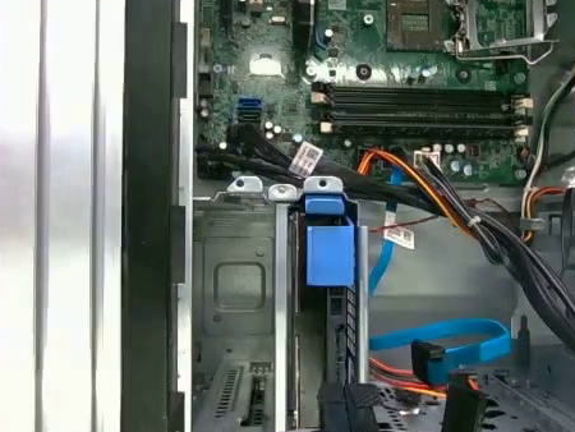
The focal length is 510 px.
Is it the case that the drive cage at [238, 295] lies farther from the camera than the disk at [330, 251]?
yes
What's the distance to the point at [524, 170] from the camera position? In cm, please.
approx. 36.4cm
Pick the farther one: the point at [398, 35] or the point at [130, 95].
the point at [398, 35]
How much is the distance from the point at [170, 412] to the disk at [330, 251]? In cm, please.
approx. 9.3cm
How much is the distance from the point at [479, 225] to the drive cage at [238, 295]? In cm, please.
approx. 17.7cm
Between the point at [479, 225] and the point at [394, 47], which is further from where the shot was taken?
the point at [394, 47]
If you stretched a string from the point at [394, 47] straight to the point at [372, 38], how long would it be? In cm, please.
approx. 1.7cm
